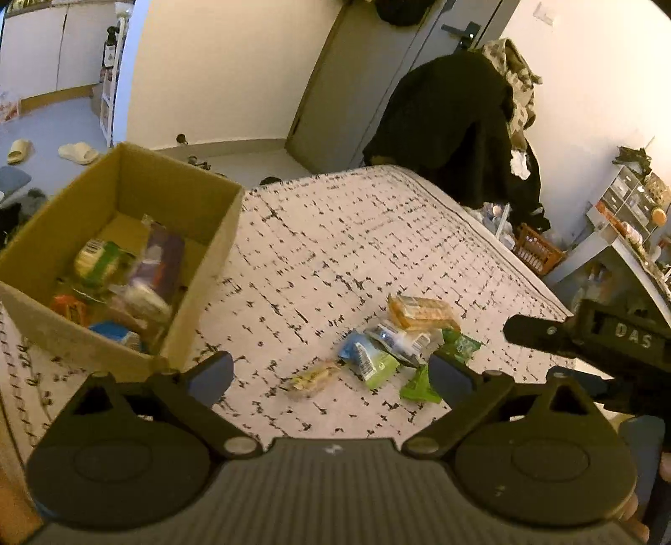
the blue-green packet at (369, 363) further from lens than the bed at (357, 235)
No.
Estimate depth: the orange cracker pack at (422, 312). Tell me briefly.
Estimated at 324 millimetres.
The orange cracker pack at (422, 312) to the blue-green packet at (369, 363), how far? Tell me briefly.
Straight line: 82 millimetres.
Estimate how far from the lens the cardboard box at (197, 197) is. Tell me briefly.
Estimated at 292 millimetres.
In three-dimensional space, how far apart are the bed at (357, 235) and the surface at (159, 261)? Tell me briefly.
Roughly 297 millimetres.
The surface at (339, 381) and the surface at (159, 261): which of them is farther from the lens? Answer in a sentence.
That's the surface at (339, 381).
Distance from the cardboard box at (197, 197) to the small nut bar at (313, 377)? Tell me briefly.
Approximately 210 millimetres.
